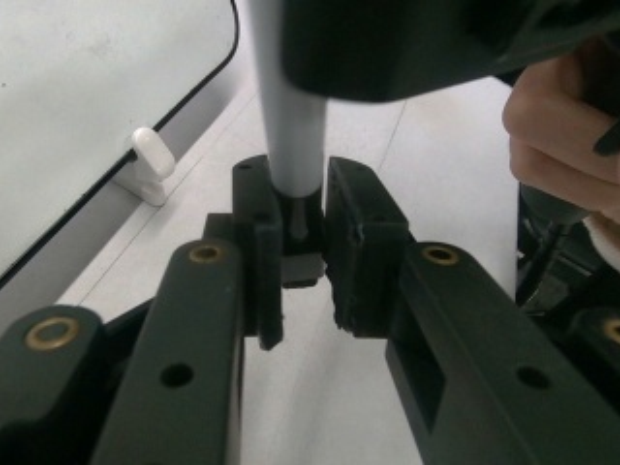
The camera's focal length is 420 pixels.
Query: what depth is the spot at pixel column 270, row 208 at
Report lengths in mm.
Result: 89 millimetres or so.
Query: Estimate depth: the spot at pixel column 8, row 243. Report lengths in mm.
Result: About 124 millimetres.
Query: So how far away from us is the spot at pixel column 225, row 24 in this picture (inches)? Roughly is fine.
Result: Around 9 inches.
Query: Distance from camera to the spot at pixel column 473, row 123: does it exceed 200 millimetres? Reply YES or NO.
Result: YES.
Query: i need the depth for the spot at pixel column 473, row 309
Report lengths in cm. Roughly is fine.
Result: Roughly 7 centimetres from the viewpoint.
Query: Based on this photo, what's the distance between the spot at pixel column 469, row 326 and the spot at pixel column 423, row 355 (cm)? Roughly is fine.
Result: 2 centimetres or so.
